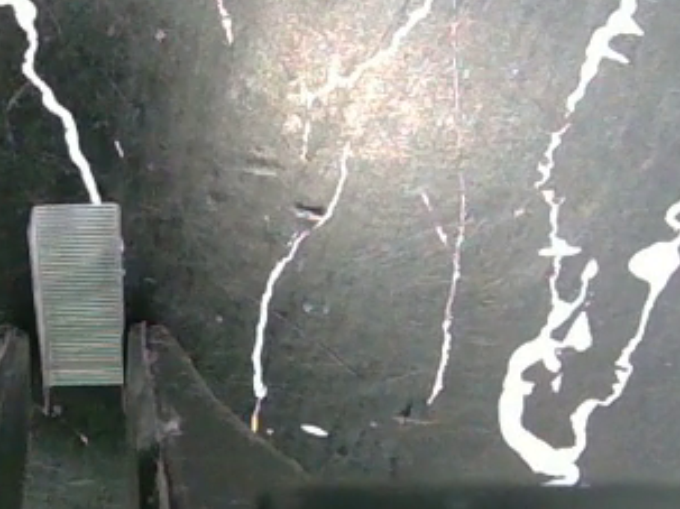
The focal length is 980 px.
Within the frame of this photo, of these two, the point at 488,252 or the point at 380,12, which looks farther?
the point at 488,252

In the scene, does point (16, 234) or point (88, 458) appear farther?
point (88, 458)

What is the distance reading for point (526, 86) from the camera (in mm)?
140

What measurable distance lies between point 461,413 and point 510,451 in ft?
0.040

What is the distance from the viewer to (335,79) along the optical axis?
0.440 ft

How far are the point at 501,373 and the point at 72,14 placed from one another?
88mm

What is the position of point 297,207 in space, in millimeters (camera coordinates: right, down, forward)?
(-7, -7, 142)

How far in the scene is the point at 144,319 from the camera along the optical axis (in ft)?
0.481

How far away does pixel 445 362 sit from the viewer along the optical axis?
160 millimetres

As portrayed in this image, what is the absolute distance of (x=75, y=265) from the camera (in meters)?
0.138

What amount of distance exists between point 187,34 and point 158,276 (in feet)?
0.122

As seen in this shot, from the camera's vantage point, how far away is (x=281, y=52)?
5.14 inches

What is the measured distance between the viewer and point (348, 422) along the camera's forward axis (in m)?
0.163

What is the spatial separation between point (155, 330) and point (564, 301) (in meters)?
0.063

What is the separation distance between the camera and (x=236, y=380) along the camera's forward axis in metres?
0.155

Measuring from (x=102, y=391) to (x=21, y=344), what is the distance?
1.9 cm

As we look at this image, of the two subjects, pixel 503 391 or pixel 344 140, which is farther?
pixel 503 391

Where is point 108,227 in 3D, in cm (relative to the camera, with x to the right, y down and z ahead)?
(-3.3, -0.4, 13.7)

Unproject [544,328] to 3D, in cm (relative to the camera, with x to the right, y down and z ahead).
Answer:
(3.0, 1.1, 16.1)

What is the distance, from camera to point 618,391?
16.9 cm
